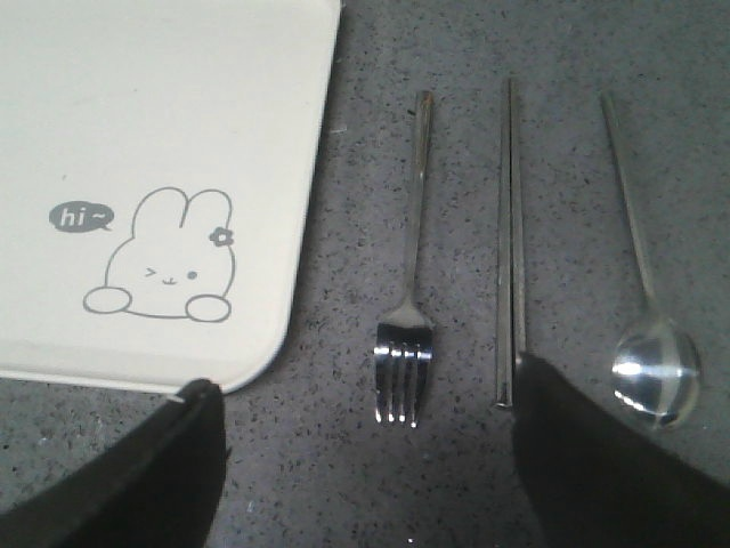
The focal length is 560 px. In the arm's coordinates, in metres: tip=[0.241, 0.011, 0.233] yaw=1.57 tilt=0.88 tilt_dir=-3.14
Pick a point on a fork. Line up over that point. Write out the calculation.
Fork: pixel (404, 341)
Spot straight below the gripper: (377, 498)
Offset right in the picture ~ 0.013 m
Offset up in the picture ~ 0.062 m
Picture right, in the arm's axes = (cos(yaw), sin(yaw)) = (cos(1.57), sin(1.57)) = (0.001, 1.000)
Picture up, in the arm's axes = (-sin(yaw), cos(yaw)) = (-1.000, 0.001)
Move = offset right * picture right + offset up * picture up = 0.013 * (0.001, 1.000) + 0.062 * (-1.000, 0.001) = (-0.062, 0.013) m
New position = tip + move = (0.241, 0.011) + (-0.062, 0.013) = (0.179, 0.024) m
Distance to move = sqrt((-0.062)**2 + 0.013**2) = 0.063 m
Lined up before moving (within 0.02 m)? 0.063 >= 0.02, so no
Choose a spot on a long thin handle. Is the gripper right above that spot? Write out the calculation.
Long thin handle: pixel (424, 97)
Spot straight below the gripper: (377, 498)
Offset right in the picture ~ 0.031 m
Offset up in the picture ~ 0.207 m
Picture right, in the arm's axes = (cos(yaw), sin(yaw)) = (cos(1.57), sin(1.57)) = (0.001, 1.000)
Picture up, in the arm's axes = (-sin(yaw), cos(yaw)) = (-1.000, 0.001)
Move = offset right * picture right + offset up * picture up = 0.031 * (0.001, 1.000) + 0.207 * (-1.000, 0.001) = (-0.207, 0.031) m
New position = tip + move = (0.241, 0.011) + (-0.207, 0.031) = (0.034, 0.042) m
Distance to move = sqrt((-0.207)**2 + 0.031**2) = 0.209 m
Lined up (within 0.02 m)? 0.209 >= 0.02, so no
